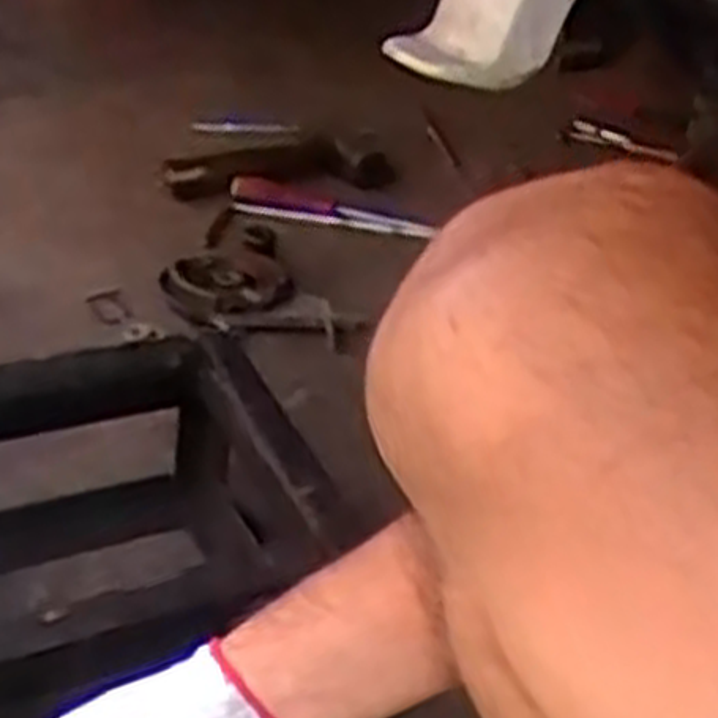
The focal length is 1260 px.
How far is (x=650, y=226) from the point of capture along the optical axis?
29.2 centimetres

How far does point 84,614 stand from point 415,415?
0.39 metres

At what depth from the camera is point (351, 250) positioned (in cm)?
138.7

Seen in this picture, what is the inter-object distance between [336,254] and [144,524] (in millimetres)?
510

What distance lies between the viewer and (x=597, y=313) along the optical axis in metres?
0.28

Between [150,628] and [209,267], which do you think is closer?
[150,628]

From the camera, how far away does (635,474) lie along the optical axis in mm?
280

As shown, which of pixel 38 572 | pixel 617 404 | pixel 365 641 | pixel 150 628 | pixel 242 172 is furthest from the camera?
pixel 242 172

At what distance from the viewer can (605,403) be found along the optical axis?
27.8cm

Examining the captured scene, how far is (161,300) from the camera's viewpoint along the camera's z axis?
124.3cm

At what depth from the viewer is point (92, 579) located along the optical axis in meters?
0.92

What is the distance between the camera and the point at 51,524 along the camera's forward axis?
3.008 ft

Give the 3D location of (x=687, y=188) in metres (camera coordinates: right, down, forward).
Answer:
(0.081, -0.042, 0.307)

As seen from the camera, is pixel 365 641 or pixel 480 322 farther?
pixel 365 641

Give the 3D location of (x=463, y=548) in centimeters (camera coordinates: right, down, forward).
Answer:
(2.6, 4.7, 31.4)

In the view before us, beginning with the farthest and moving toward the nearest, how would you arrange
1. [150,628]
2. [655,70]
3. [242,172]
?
[655,70] → [242,172] → [150,628]

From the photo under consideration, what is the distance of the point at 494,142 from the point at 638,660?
1.50 m

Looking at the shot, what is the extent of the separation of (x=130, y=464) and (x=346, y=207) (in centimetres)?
53.2

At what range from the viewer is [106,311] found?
126.7 centimetres

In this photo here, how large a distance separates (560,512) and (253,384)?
1.896 ft

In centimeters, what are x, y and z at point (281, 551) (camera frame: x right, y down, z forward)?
(-4.2, 10.5, 69.8)

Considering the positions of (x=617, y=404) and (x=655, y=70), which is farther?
(x=655, y=70)
